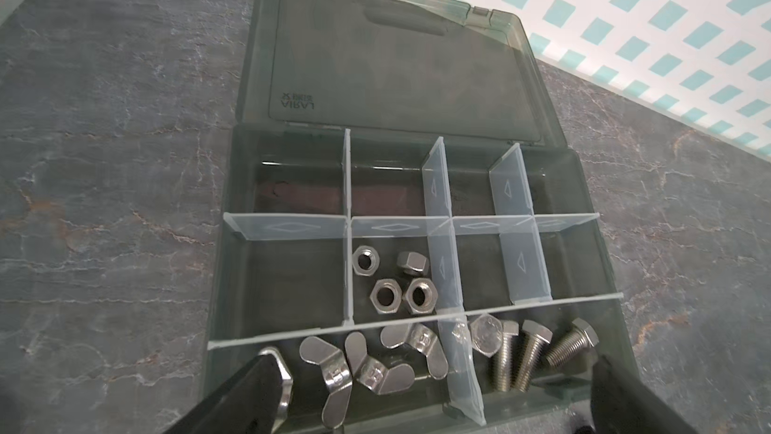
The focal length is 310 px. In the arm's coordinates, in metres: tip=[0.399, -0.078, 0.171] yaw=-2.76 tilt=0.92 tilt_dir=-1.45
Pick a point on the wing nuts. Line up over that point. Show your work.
Wing nuts: at (365, 363)
Going straight down, the gripper lands at: (360, 359)
Gap right in the image ~ 0.003 m
Gap up in the image ~ -0.002 m
Image right, in the arm's axes = (cos(yaw), sin(yaw)) = (cos(-2.76), sin(-2.76)) = (-0.928, -0.372)
Image up, in the arm's axes = (-sin(yaw), cos(yaw)) = (0.372, -0.928)
Move = gap right * image right + gap up * image up = 0.003 * (-0.928, -0.372) + (-0.002) * (0.372, -0.928) = (-0.004, 0.001) m
Goal = tip + move = (0.399, -0.078) + (-0.004, 0.001) = (0.395, -0.077) m
Distance to move = sqrt((-0.004)**2 + 0.001**2) = 0.004 m
Lined up before moving (within 0.02 m)? 0.004 < 0.02, so yes
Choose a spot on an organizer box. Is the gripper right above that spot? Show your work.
Organizer box: at (603, 265)
Going straight down, the gripper lands at: (360, 359)
Gap right in the image ~ 0.200 m
Gap up in the image ~ 0.068 m
Image right, in the arm's axes = (cos(yaw), sin(yaw)) = (cos(-2.76), sin(-2.76)) = (-0.928, -0.372)
Image up, in the arm's axes = (-sin(yaw), cos(yaw)) = (0.372, -0.928)
Move = gap right * image right + gap up * image up = 0.200 * (-0.928, -0.372) + 0.068 * (0.372, -0.928) = (-0.160, -0.138) m
Goal = tip + move = (0.399, -0.078) + (-0.160, -0.138) = (0.239, -0.216) m
Distance to move = sqrt((-0.160)**2 + (-0.138)**2) = 0.211 m
Lined up (within 0.02 m)? 0.211 >= 0.02, so no
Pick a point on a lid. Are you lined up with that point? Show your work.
Lid: at (389, 60)
Going straight down, the gripper lands at: (360, 359)
Gap right in the image ~ 0.008 m
Gap up in the image ~ 0.265 m
Image right, in the arm's axes = (cos(yaw), sin(yaw)) = (cos(-2.76), sin(-2.76)) = (-0.928, -0.372)
Image up, in the arm's axes = (-sin(yaw), cos(yaw)) = (0.372, -0.928)
Move = gap right * image right + gap up * image up = 0.008 * (-0.928, -0.372) + 0.265 * (0.372, -0.928) = (0.091, -0.249) m
Goal = tip + move = (0.399, -0.078) + (0.091, -0.249) = (0.490, -0.327) m
Distance to move = sqrt(0.091**2 + (-0.249)**2) = 0.265 m
Lined up (within 0.02 m)? 0.265 >= 0.02, so no
